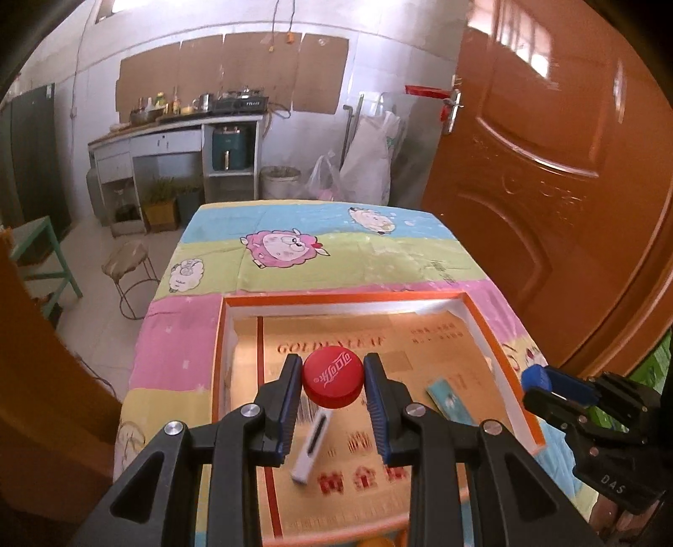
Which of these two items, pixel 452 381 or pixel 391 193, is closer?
pixel 452 381

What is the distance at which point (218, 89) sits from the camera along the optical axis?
1.258m

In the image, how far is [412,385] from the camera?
0.772 ft

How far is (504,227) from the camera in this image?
0.606 m

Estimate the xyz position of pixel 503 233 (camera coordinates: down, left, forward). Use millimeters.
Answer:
(-176, -486, 614)

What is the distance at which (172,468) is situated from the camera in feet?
0.156

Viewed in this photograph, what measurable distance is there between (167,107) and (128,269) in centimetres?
131.7

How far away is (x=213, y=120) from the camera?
41.24 inches

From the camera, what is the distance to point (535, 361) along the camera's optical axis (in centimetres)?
28.3

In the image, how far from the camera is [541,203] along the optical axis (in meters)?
0.465

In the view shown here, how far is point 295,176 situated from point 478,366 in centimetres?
160.8

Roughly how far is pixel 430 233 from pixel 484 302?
20.0cm

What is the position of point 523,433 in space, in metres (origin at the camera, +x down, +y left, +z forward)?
(0.150, -0.205, 0.192)

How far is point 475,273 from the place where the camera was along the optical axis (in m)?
0.418

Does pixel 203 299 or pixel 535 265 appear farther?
pixel 535 265

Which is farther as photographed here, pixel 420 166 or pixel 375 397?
pixel 420 166

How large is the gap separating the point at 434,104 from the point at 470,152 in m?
0.803
